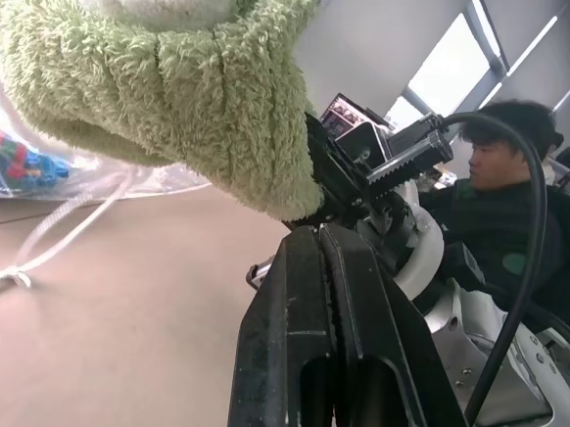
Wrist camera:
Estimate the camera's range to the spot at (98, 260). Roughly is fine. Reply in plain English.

The spot at (98, 260) is at a depth of 27 cm.

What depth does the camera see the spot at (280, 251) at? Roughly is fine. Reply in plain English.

From the viewpoint of this photo, the spot at (280, 251) is 8 cm away.

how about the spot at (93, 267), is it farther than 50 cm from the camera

no

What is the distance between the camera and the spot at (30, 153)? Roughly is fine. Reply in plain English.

In camera coordinates, the spot at (30, 153) has a depth of 28 cm.

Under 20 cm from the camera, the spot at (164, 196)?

no

